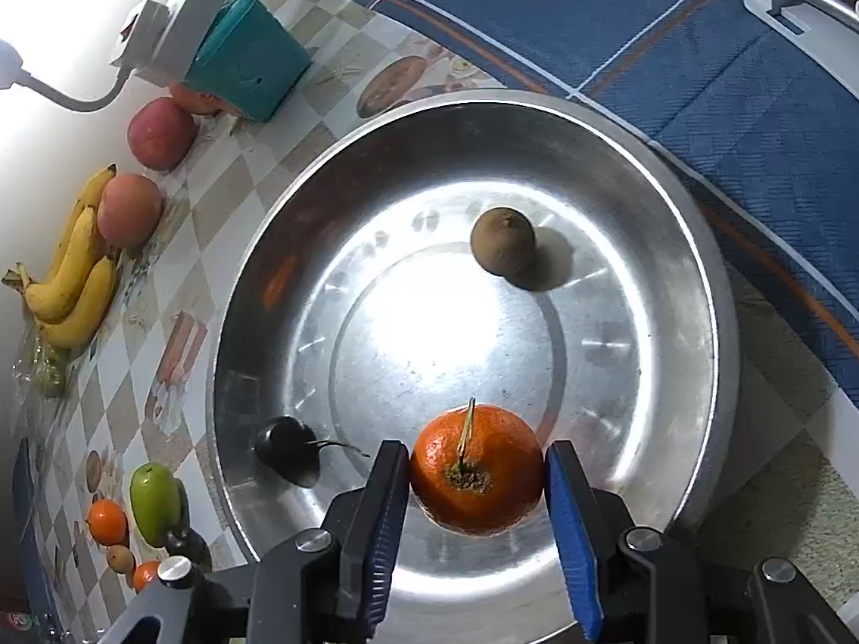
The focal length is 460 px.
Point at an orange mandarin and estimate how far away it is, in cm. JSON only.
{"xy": [477, 469], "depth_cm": 11.3}
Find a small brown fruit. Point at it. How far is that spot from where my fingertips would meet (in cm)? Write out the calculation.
Where the fingertips would meet: at (475, 462), depth: about 12.9 cm
Small brown fruit: at (502, 239), depth: about 17.0 cm
Forward = object depth - fingertip depth = 17.0 - 12.9 = 4.1 cm
Right of the fingertips: about 1.0 cm
Down from the fingertips: about -7.2 cm
Straight-line distance = sqrt(forward^2 + right^2 + down^2) = sqrt(4.1^2 + 1.0^2 + (-7.2)^2) = 8.3 cm
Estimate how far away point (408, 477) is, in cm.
11.7
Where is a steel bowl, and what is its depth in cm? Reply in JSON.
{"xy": [692, 238], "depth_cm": 12.8}
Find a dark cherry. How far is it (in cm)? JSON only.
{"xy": [281, 443], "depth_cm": 20.2}
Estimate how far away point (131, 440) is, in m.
0.301
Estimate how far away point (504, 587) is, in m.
0.156
